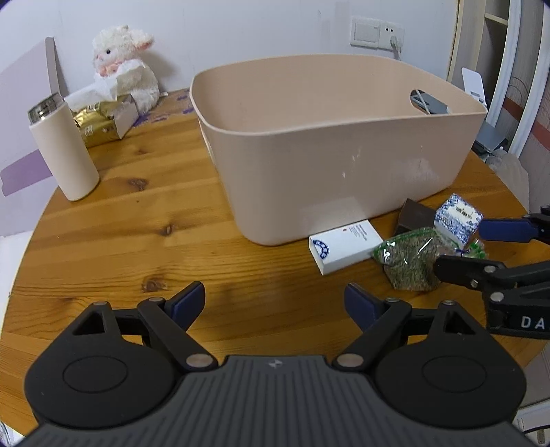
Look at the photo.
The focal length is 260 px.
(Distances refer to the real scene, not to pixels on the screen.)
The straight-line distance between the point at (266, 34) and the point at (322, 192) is 55.0 centimeters.
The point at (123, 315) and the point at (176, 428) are 6.3 centimeters apart.
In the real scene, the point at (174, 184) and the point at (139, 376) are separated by 27.6 centimeters, point to point.
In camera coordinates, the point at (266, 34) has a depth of 50.5 centimeters.
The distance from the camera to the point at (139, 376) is 4.8 centimeters.
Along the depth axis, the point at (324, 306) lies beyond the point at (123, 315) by 10.5 centimeters.
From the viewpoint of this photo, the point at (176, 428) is 3.5 centimeters away.
